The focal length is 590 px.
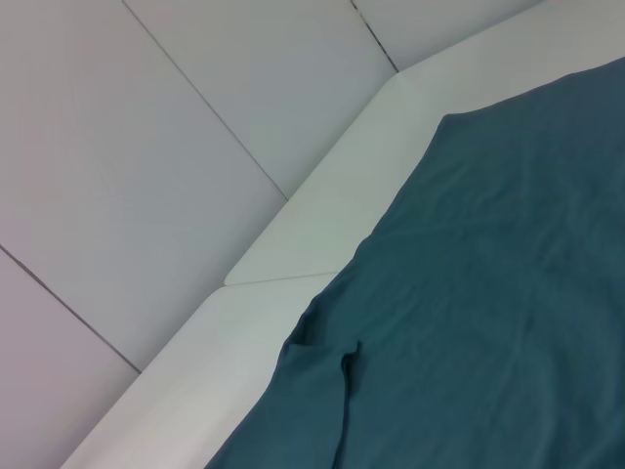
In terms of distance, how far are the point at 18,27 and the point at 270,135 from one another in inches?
16.48

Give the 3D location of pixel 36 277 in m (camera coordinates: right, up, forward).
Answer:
(-0.390, -0.056, 0.827)

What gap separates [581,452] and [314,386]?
25.0cm

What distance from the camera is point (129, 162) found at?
2.985ft

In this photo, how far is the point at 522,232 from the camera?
1.675 ft

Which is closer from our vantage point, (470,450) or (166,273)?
(470,450)

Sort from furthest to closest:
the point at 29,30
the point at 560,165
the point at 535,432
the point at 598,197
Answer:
the point at 29,30 → the point at 560,165 → the point at 598,197 → the point at 535,432

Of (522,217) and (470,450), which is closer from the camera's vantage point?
(470,450)

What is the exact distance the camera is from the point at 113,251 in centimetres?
89.0

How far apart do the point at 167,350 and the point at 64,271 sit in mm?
184

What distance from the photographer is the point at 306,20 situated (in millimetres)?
1116

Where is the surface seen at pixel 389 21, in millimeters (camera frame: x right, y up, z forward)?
(137, 415, 1148)

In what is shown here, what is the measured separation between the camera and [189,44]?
981 millimetres

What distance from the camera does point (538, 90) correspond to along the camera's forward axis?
0.709 m

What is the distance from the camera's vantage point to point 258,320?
0.730m

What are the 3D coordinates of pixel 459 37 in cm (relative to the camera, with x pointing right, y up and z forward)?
(25.7, 36.3, 108.3)

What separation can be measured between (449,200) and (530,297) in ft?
0.716

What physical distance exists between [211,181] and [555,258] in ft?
2.138

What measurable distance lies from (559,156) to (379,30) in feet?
2.306

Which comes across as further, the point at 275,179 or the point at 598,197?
the point at 275,179

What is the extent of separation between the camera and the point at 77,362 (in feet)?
2.796

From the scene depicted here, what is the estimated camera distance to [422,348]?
1.562 ft

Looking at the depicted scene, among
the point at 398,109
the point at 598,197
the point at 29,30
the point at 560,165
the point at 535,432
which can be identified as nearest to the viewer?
the point at 535,432
